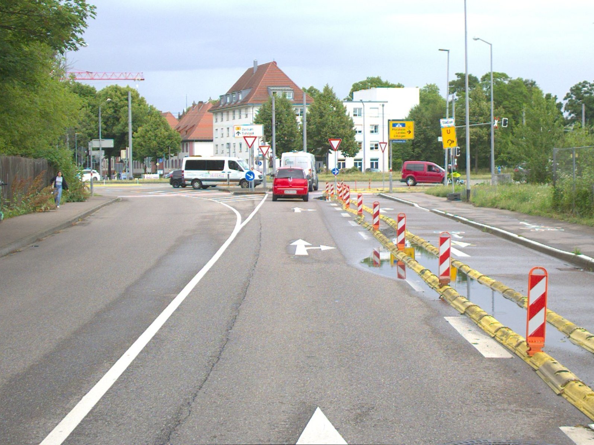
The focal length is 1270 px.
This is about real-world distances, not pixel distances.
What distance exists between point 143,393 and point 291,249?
13.7 metres

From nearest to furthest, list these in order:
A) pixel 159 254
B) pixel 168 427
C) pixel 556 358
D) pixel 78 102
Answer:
pixel 168 427, pixel 556 358, pixel 159 254, pixel 78 102

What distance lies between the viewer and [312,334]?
11293 mm

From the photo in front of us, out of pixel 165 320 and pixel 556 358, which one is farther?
pixel 165 320

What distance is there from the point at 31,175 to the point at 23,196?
76cm

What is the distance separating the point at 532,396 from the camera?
834 cm

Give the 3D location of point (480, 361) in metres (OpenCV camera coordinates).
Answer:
(1.42, 1.07, 9.88)

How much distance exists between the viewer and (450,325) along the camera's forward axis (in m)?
12.2

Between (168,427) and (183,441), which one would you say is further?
(168,427)

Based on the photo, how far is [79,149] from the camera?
6234cm

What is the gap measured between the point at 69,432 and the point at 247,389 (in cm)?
166

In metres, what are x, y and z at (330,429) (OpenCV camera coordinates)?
(0.19, 1.16, 7.17)

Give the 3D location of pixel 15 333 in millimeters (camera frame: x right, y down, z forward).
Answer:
(-2548, 995, 11485)

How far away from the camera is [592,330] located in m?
11.5

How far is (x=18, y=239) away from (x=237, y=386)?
670 inches

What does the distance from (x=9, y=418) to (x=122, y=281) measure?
28.6 ft

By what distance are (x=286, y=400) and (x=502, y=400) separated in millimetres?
1397

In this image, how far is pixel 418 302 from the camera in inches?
555

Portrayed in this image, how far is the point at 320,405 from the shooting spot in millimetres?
7894

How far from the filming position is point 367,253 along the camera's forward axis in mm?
21452

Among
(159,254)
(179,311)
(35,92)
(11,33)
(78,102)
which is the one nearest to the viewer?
(179,311)

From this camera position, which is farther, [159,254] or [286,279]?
[159,254]

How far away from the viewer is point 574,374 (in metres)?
8.88
